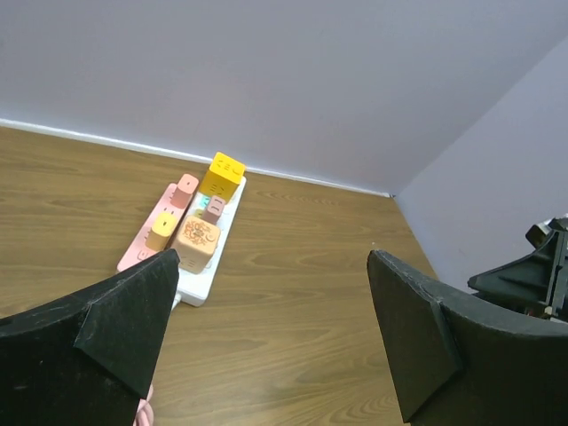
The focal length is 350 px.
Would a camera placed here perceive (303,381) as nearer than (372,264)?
No

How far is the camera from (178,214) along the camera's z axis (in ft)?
1.889

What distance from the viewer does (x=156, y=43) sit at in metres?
0.527

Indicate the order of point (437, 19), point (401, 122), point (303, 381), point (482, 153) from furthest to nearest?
1. point (482, 153)
2. point (401, 122)
3. point (437, 19)
4. point (303, 381)

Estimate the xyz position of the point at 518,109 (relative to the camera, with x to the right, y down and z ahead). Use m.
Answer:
(0.554, -0.259, 0.820)

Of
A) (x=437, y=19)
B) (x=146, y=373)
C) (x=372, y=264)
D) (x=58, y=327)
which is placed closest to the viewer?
(x=58, y=327)

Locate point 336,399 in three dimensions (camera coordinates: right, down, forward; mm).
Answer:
(80, 289, 548)

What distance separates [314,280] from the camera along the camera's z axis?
0.686 meters

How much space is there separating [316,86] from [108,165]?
41.0cm

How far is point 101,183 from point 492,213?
86.4 cm

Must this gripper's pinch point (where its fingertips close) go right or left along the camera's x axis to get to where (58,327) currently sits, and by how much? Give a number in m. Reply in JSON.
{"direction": "left", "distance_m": 0.043}

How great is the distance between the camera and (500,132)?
33.56 inches

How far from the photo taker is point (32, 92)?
0.534m

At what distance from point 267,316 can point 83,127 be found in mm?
459

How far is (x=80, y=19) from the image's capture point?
473 millimetres

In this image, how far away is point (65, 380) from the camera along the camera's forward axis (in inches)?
2.94

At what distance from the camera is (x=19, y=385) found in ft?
0.205

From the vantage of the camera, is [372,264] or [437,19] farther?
[437,19]

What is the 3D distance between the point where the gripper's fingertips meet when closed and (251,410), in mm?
409

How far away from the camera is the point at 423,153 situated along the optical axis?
3.134 feet

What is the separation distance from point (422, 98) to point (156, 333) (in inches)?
31.84

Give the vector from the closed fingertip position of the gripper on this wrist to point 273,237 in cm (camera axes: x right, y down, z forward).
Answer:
(-2.0, 2.3, 55.0)

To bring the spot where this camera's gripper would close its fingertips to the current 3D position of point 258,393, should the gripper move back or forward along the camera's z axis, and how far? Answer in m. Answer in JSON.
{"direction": "forward", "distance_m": 0.342}

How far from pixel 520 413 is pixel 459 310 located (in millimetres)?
25

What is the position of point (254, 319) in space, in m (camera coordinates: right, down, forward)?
(-0.052, 0.165, 0.561)

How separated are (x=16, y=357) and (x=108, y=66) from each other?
58.5 centimetres

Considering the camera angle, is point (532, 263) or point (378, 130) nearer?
point (532, 263)
